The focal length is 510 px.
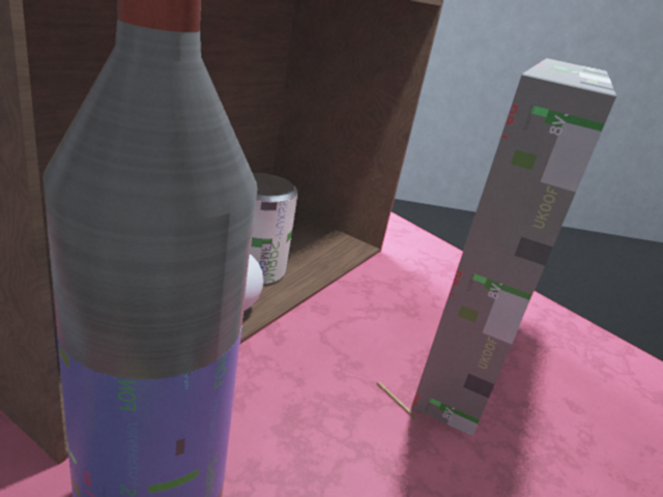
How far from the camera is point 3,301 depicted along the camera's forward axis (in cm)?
31.7

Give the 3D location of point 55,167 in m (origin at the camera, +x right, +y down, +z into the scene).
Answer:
(-0.107, -0.032, 0.198)

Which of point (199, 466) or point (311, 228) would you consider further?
point (311, 228)

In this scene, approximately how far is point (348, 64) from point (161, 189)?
518mm

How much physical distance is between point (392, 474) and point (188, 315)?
0.251 m

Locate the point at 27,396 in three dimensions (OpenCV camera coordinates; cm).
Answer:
(-20.4, 9.9, 34.3)

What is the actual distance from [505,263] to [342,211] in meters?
0.379

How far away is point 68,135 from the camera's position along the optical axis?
0.199 meters

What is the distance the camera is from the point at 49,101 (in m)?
0.451

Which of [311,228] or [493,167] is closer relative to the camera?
[493,167]

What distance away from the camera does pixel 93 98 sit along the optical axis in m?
0.193

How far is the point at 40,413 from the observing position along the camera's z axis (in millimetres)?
340

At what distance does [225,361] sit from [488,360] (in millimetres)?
238

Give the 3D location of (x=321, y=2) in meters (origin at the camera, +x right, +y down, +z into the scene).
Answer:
(-0.012, -0.312, 0.648)

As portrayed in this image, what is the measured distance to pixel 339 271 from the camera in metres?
0.639

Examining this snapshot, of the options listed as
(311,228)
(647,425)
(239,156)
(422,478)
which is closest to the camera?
(239,156)

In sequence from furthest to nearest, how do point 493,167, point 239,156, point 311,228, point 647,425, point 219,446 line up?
point 311,228 → point 647,425 → point 493,167 → point 219,446 → point 239,156

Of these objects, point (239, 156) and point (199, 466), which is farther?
point (199, 466)

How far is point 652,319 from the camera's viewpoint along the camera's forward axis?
240.4 cm

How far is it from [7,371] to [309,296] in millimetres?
304

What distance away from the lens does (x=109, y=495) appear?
25.9cm

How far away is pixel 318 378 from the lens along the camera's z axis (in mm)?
470

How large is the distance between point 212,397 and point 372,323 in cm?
32.6
